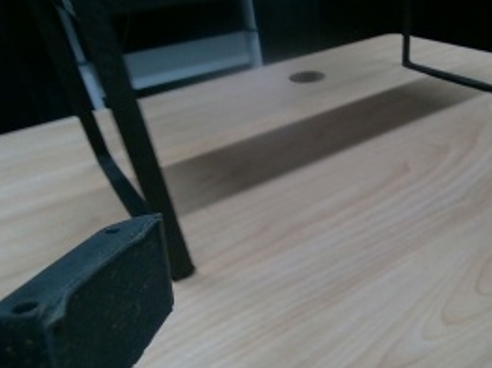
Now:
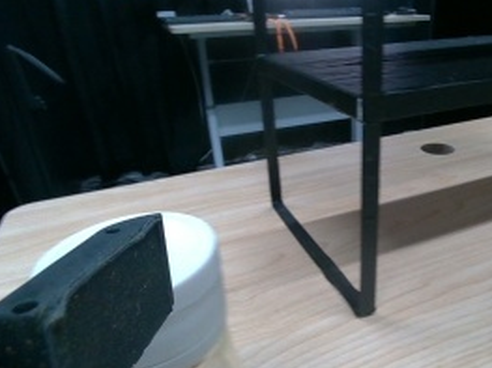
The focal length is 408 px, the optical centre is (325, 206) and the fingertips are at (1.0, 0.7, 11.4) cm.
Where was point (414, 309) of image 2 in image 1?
[245, 260]
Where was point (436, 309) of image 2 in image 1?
[272, 256]
